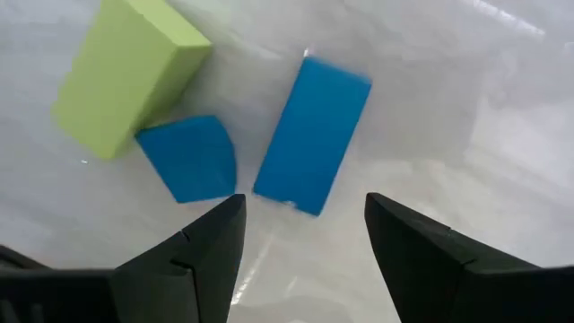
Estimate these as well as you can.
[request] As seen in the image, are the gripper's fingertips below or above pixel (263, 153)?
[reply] below
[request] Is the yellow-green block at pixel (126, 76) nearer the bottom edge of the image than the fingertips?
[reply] no
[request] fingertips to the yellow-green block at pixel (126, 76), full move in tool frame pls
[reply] left: 69mm / up: 47mm / forward: 15mm
